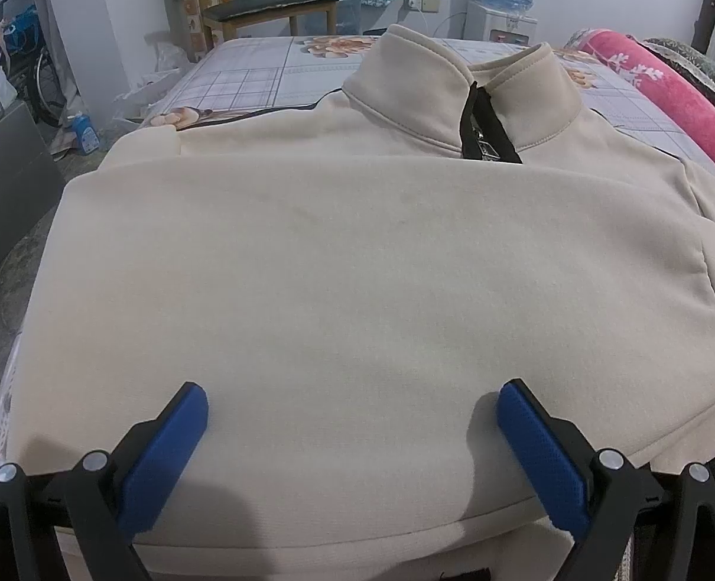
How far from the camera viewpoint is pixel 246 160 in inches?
6.29

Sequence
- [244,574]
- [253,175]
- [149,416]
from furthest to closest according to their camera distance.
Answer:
[253,175] → [149,416] → [244,574]

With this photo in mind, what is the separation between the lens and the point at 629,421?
0.09 meters

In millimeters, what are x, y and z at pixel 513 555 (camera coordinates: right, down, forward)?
(47, 79, 79)

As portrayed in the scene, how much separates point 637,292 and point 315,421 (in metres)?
0.14

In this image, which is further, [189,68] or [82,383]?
[189,68]

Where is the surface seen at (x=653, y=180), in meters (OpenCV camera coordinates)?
(0.220, -0.080, 0.191)

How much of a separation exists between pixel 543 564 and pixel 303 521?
0.08 m

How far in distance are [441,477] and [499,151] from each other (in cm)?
17.6

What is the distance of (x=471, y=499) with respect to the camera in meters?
0.09

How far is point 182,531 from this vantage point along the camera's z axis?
7.7 centimetres

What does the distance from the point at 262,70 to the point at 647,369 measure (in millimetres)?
370

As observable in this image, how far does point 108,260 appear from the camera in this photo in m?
0.12

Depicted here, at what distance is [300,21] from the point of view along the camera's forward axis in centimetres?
116.5

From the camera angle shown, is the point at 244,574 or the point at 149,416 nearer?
the point at 244,574

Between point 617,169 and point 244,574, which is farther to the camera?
point 617,169

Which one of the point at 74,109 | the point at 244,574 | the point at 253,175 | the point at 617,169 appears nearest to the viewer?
the point at 244,574

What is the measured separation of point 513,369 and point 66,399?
0.15m

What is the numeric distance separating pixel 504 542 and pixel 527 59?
0.852 feet

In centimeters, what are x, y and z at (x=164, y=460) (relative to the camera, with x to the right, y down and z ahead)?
(-4.8, 4.3, 7.4)

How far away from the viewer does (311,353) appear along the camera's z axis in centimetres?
10.8

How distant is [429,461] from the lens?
0.09 m

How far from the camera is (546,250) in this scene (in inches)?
5.23
